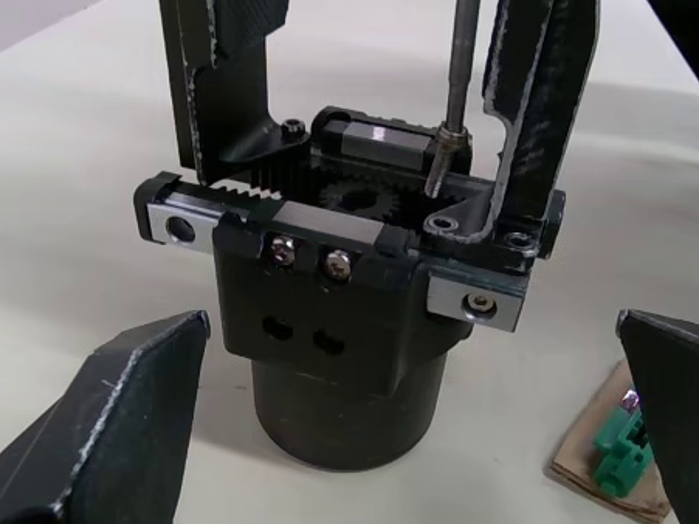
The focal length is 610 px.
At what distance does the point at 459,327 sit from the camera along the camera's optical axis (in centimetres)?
11.9

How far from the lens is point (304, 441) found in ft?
0.458

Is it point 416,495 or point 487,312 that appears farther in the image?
point 416,495

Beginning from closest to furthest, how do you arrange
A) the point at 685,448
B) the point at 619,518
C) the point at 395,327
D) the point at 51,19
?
the point at 685,448, the point at 395,327, the point at 619,518, the point at 51,19

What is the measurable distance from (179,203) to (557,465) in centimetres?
10.7

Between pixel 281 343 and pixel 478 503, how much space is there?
0.209 feet

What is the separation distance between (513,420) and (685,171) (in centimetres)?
18.5

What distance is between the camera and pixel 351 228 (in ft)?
0.342

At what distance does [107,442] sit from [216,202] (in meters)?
0.062

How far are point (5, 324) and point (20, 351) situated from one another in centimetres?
1.3

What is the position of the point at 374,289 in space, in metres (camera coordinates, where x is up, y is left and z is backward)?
(-0.004, -0.004, -0.099)

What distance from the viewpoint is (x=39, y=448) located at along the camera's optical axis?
62mm

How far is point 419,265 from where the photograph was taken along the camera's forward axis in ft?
0.333

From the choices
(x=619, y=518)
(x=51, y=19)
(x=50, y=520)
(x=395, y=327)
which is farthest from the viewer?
(x=51, y=19)

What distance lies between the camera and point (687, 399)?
3.10 inches

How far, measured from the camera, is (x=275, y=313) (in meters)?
0.109

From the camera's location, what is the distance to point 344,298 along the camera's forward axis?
4.01 inches

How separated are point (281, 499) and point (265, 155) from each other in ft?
0.250

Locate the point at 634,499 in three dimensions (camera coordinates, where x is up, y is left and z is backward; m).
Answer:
(-0.056, -0.067, -0.137)

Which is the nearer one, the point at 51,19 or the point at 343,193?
the point at 343,193

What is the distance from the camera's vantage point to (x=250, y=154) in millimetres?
126

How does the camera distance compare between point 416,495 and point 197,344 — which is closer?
point 197,344

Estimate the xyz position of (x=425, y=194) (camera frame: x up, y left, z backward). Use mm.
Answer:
(13, -15, -123)
